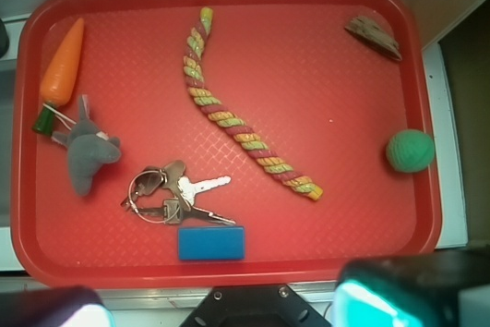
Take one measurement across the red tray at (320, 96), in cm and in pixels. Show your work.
Physical size: about 40.7 cm
Edge pixels: (14, 142), (430, 124)
Size in pixels = sqrt((430 - 14)^2 + (142 - 124)^2) = 416 px
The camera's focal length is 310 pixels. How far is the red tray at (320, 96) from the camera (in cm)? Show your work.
Depth = focal length * physical size / size in pixels = 310 * 40.7 / 416 = 30.3 cm
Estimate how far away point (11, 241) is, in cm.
27.2
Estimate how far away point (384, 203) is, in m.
0.297
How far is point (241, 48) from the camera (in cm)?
30.6
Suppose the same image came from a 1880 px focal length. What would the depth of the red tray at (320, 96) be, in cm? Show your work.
Depth = focal length * physical size / size in pixels = 1880 * 40.7 / 416 = 183.9 cm
